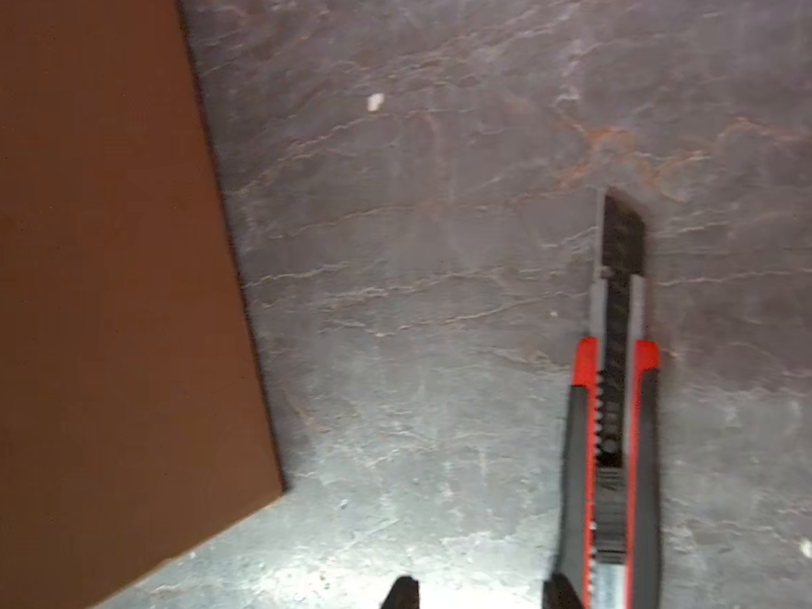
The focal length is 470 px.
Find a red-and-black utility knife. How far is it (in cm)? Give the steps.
Pixel: (608, 557)
Edges: (564, 443), (657, 448)
Apparent size = sqrt((657 - 564)^2 + (448 - 443)^2) = 93 px
Physical size ≈ 3.3 cm
Distance = focal length * physical size / apparent size = 470 * 3.3 / 93 = 16.7 cm
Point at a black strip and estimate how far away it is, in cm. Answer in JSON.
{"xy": [645, 595], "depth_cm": 16.7}
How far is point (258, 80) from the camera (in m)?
0.21
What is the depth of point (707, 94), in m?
0.17
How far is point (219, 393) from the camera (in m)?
0.18
